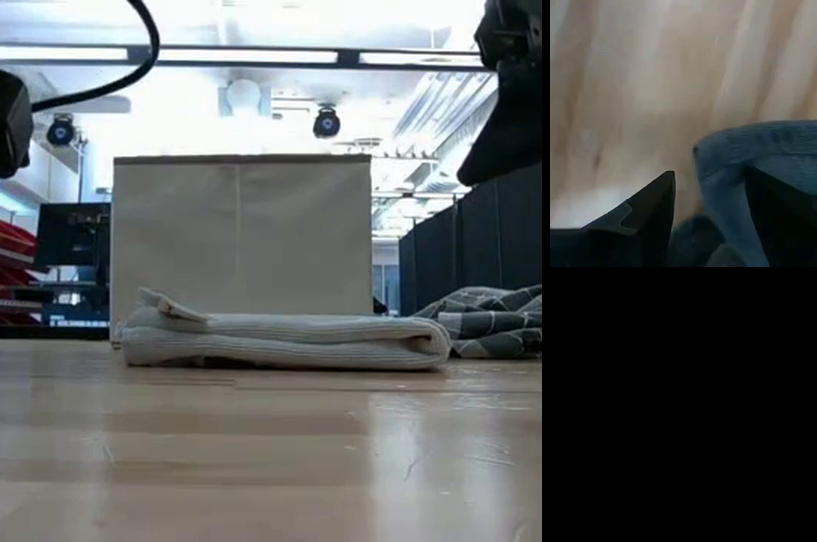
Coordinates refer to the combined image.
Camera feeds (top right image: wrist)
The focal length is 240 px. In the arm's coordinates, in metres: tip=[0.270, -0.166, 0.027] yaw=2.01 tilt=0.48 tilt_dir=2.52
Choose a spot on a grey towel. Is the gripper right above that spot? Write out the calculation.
Grey towel: at (714, 174)
Going straight down, the gripper lands at: (714, 178)
Offset right in the picture ~ -0.004 m
Offset up in the picture ~ 0.003 m
Picture right, in the arm's axes = (cos(yaw), sin(yaw)) = (cos(2.01), sin(2.01)) = (-0.425, 0.905)
Picture up, in the arm's axes = (-sin(yaw), cos(yaw)) = (-0.905, -0.425)
Move = offset right * picture right + offset up * picture up = -0.004 * (-0.425, 0.905) + 0.003 * (-0.905, -0.425) = (-0.001, -0.005) m
New position = tip + move = (0.270, -0.166) + (-0.001, -0.005) = (0.269, -0.171) m
Length of the move = sqrt((-0.001)**2 + (-0.005)**2) = 0.005 m
Lined up (within 0.02 m)? 0.005 < 0.02, so yes
